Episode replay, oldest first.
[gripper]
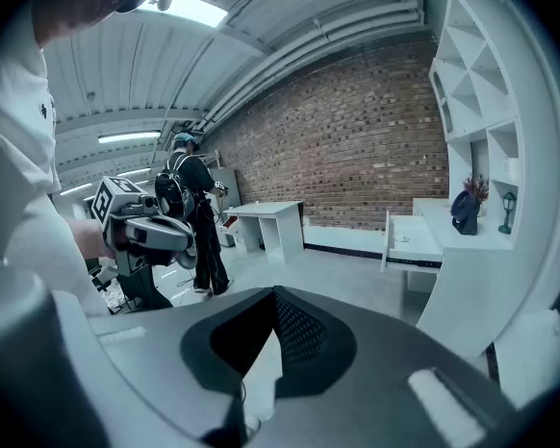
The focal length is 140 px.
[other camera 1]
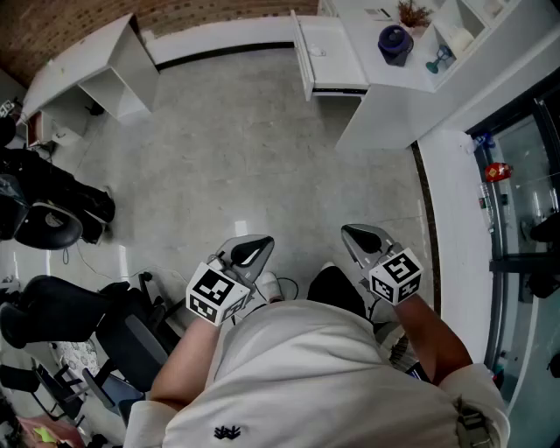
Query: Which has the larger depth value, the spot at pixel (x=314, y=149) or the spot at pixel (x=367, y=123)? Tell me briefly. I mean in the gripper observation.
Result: The spot at pixel (x=314, y=149), I'd say.
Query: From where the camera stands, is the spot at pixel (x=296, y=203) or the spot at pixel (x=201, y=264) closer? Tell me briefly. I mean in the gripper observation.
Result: Going with the spot at pixel (x=201, y=264).
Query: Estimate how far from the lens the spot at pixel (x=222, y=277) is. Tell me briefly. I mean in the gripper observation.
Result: 1.50 m, roughly.
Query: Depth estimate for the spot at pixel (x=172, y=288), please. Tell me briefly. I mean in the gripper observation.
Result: 1.59 m or so.
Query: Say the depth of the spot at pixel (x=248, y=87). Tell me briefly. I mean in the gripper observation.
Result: 1.62 m, roughly.
